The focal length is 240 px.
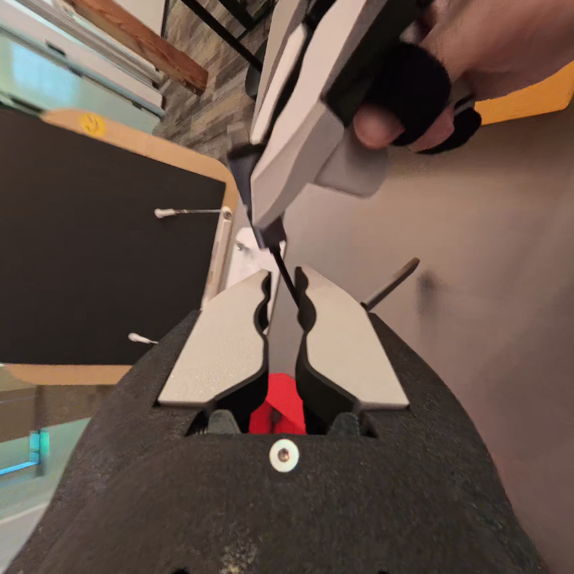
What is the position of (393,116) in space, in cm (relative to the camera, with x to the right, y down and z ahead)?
(4.1, -6.6, 9.3)

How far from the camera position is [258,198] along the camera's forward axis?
0.108 meters

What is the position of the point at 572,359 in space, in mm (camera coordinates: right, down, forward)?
(245, 62, 206)

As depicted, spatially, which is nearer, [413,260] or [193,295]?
[413,260]

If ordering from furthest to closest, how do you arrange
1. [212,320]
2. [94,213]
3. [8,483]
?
[8,483], [94,213], [212,320]

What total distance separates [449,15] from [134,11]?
559.7 centimetres

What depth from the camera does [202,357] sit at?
75 millimetres

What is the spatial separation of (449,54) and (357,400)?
12.9cm

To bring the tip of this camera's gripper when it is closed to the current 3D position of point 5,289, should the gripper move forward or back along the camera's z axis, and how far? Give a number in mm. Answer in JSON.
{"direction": "forward", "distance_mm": 138}

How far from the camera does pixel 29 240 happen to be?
284mm

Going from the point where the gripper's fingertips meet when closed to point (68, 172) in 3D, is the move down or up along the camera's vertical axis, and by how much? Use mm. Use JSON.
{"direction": "up", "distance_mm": 127}

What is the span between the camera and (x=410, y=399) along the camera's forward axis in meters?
0.064

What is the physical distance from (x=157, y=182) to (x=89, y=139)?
0.081 metres

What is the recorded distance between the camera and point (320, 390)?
0.069 metres

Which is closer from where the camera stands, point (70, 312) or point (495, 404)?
point (495, 404)

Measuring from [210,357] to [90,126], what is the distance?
0.367 m

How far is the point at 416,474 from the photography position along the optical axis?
4.7 cm

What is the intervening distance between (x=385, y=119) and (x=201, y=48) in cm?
377.3

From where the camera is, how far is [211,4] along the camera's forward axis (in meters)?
2.609

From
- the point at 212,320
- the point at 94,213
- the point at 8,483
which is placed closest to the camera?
the point at 212,320

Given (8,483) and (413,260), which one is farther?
(8,483)

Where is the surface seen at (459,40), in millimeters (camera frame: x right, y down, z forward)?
(64, -91, 89)

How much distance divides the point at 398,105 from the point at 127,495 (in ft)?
0.446

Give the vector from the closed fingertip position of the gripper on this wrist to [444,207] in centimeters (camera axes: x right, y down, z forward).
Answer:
(18.7, -8.5, 13.9)

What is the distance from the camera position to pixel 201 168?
0.341 meters

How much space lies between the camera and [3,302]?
0.282 m

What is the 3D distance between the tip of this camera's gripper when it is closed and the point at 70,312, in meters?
0.319
